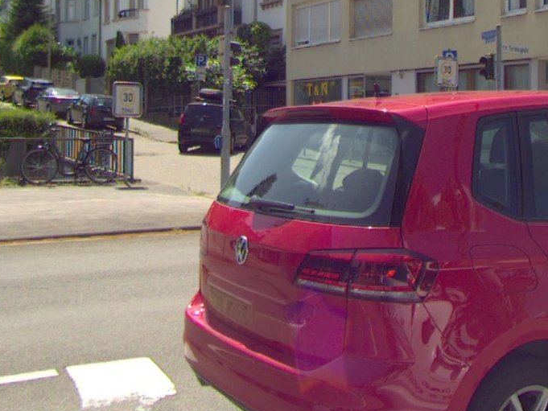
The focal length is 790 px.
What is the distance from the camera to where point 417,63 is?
25418 mm

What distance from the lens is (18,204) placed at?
11.5 m

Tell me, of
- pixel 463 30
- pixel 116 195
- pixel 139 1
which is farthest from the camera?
pixel 139 1

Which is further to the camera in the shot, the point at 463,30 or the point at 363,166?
the point at 463,30

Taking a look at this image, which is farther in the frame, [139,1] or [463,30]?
[139,1]

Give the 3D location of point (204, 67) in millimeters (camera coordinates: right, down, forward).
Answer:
(-2868, -5451, 32488)

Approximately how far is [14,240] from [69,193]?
439 cm

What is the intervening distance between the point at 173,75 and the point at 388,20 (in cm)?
1259

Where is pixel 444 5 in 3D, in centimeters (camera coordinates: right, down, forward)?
(536, -601, 2417)

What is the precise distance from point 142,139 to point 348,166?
2619 centimetres

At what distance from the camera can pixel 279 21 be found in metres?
37.6

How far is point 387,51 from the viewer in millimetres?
26513

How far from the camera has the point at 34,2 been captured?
6556 centimetres

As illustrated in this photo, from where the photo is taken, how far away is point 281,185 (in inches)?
101

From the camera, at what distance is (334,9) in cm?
2945

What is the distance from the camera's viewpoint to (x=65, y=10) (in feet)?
218

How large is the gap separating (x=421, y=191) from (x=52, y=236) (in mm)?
7322

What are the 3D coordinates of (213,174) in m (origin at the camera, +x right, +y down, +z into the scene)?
(-0.28, -0.14, 3.78)

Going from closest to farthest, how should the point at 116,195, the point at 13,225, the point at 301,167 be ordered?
1. the point at 301,167
2. the point at 13,225
3. the point at 116,195

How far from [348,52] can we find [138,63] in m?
14.9

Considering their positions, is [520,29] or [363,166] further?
[520,29]

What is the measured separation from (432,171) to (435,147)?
99 mm

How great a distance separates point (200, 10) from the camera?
42.0m
